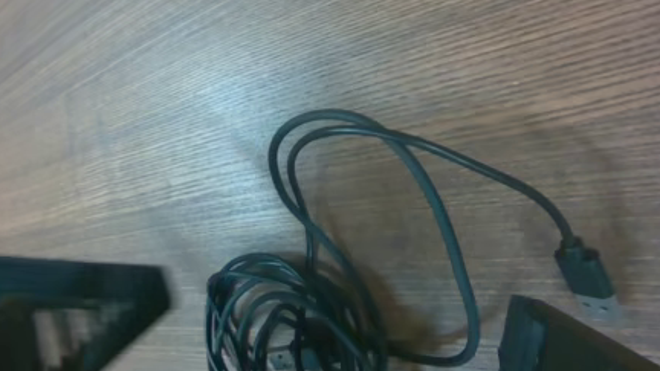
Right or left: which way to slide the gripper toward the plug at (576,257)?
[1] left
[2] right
2
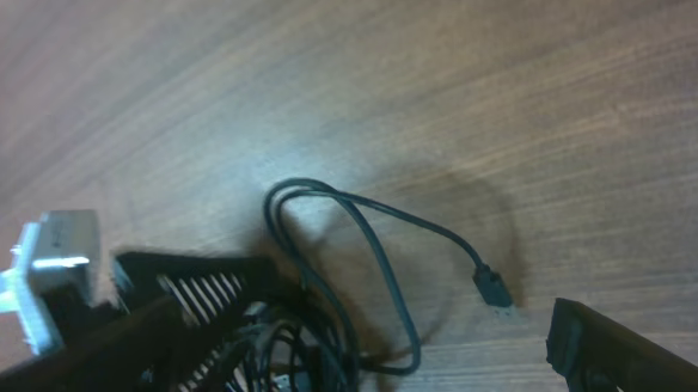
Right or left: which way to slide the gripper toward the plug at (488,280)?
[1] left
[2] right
2
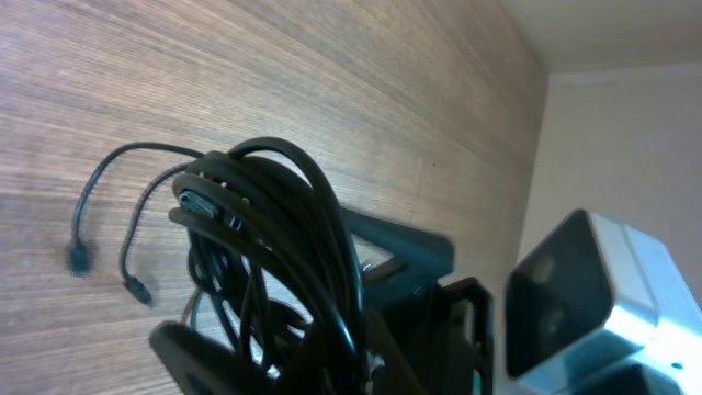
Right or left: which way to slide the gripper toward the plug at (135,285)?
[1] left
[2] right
1
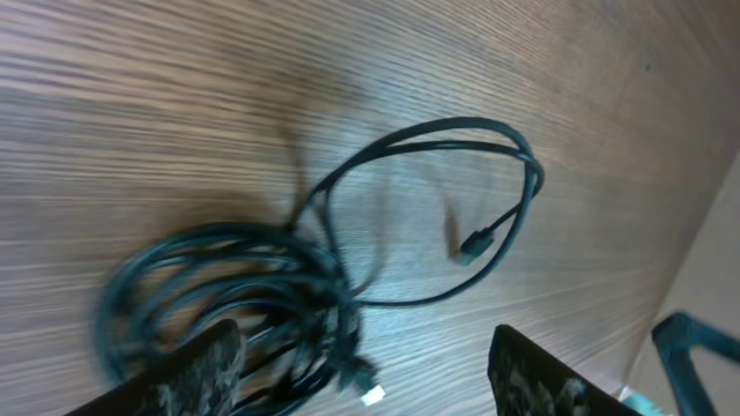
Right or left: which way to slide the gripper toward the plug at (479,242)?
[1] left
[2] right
2
